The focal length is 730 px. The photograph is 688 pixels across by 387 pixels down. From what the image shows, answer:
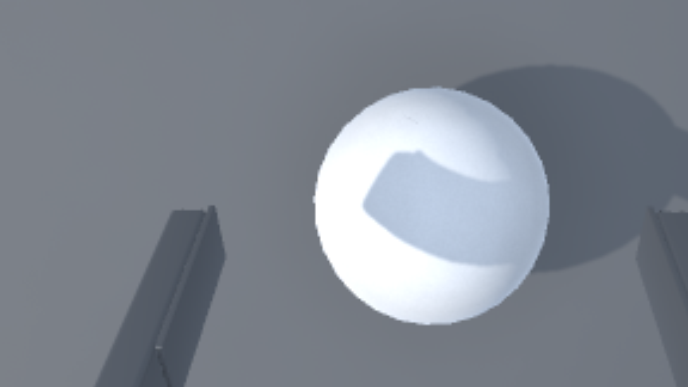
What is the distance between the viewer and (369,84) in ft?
0.79

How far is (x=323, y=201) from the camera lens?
0.20m

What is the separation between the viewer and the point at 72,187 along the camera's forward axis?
0.838 feet

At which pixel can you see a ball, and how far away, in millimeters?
[431, 206], 177 millimeters

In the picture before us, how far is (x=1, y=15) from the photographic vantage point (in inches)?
9.76

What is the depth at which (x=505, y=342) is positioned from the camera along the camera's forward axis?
25.0 centimetres

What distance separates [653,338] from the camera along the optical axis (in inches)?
9.63

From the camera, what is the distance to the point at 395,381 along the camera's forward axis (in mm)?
256
